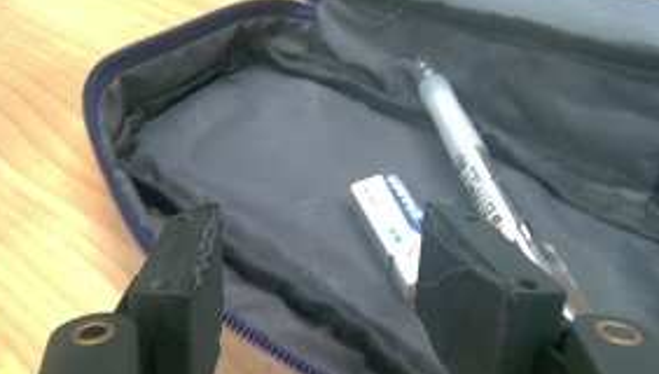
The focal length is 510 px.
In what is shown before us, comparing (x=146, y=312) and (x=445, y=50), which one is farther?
(x=445, y=50)

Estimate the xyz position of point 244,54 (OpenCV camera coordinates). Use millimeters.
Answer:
(-41, -63, 243)

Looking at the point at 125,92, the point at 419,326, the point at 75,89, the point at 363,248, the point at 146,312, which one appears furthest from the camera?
the point at 75,89

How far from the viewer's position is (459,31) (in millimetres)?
206

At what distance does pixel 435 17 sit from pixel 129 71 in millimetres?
123

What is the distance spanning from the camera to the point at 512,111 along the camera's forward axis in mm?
200

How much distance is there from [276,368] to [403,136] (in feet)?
0.336

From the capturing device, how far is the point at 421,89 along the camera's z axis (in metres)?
0.203

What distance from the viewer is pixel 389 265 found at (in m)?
0.163

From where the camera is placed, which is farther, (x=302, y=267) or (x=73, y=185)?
(x=73, y=185)

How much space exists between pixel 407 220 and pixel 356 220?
2.1 cm

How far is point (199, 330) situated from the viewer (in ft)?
0.240

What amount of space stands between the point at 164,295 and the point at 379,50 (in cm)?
18.1

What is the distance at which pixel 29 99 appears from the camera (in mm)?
252

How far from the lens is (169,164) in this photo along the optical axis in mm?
193

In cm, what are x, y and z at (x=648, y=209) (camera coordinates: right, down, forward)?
(10.3, 0.8, 17.6)

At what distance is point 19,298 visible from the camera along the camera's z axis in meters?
0.174
